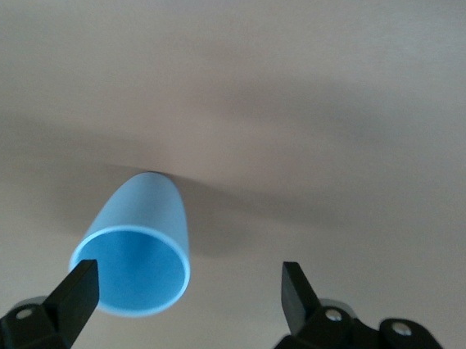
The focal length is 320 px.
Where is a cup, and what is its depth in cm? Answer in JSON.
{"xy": [136, 238], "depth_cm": 28.6}
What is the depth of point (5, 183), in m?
0.298
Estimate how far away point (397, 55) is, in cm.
26.2
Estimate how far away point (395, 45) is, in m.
0.259
